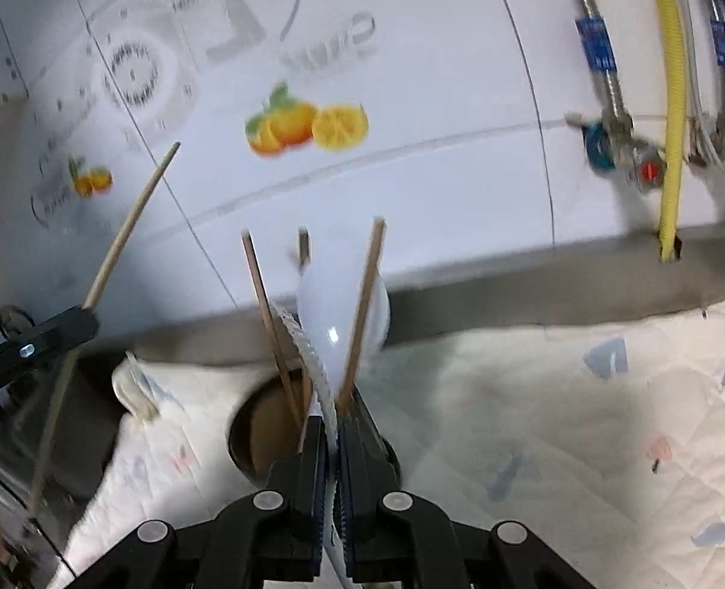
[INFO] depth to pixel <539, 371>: 31 cm
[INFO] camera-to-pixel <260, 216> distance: 33 cm
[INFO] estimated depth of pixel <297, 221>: 33 cm
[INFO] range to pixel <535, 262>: 29 cm
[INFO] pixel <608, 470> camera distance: 22 cm
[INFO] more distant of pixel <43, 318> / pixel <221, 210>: pixel <43, 318>
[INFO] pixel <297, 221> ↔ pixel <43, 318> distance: 52 cm
